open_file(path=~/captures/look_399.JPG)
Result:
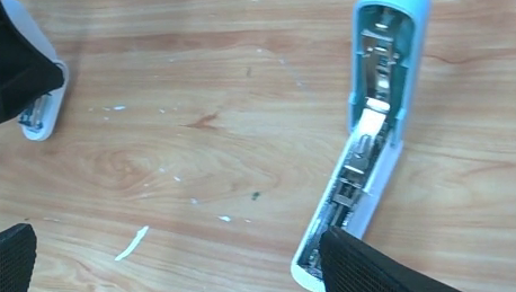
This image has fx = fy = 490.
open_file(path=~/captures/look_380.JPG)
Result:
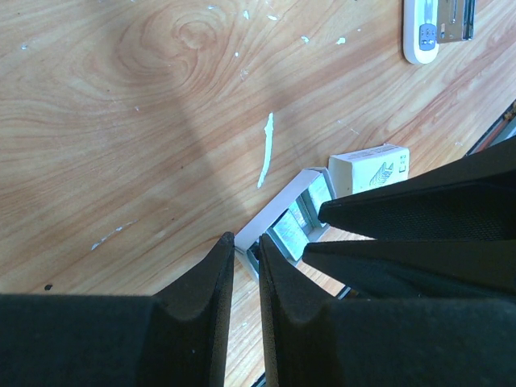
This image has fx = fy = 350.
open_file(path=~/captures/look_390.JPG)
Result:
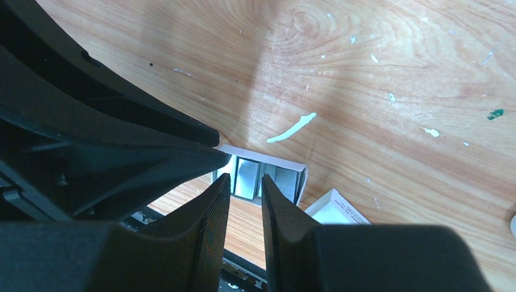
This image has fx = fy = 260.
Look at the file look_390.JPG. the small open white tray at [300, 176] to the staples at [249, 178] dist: 1 in
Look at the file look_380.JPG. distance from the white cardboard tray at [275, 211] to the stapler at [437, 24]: 6 in
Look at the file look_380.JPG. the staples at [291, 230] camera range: 6 in
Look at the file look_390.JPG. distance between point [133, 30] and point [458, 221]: 9 in
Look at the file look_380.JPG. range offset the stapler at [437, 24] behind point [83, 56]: 4 in
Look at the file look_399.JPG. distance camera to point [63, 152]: 15 in
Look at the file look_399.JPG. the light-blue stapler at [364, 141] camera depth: 11 in
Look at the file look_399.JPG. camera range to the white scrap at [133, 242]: 13 in
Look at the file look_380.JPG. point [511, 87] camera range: 13 in
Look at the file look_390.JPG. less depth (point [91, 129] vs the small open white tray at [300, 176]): point [91, 129]
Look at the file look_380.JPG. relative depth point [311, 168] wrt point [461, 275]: 3 in
